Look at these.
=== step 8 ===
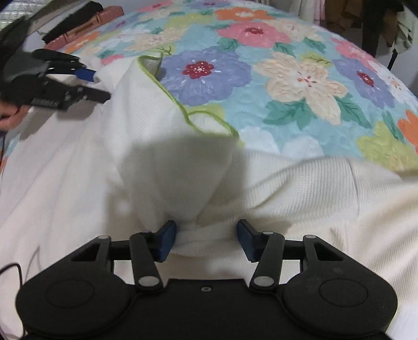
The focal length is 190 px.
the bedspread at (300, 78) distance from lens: 251 millimeters
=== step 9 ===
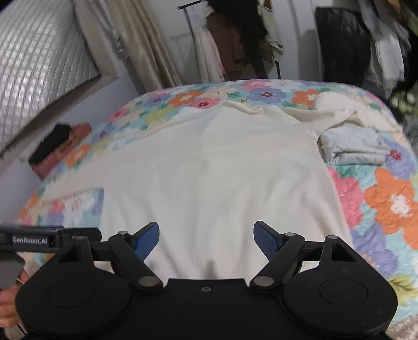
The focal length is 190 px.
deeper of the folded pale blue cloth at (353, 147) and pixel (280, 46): Pixel (280, 46)
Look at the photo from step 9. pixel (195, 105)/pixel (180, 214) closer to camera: Pixel (180, 214)
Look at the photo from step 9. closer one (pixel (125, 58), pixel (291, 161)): Pixel (291, 161)
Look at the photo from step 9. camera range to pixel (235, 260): 286 millimeters
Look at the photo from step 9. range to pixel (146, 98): 1043 millimeters
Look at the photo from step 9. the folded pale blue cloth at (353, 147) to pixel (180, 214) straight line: 401 millimeters
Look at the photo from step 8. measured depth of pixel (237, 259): 138 millimeters
